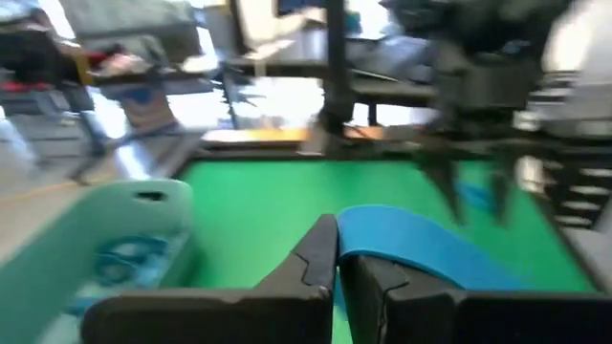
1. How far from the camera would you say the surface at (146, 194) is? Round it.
About 51 cm from the camera.
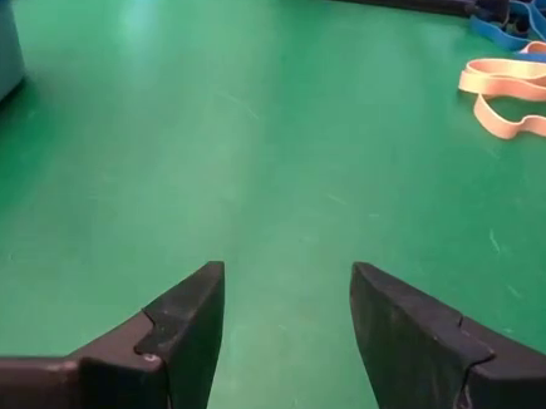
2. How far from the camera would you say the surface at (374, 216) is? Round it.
About 28 cm from the camera.
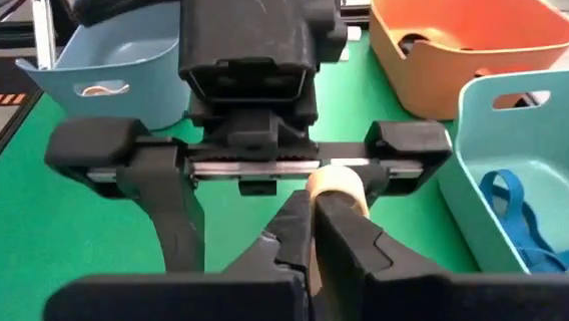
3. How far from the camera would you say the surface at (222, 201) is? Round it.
About 37 cm from the camera.
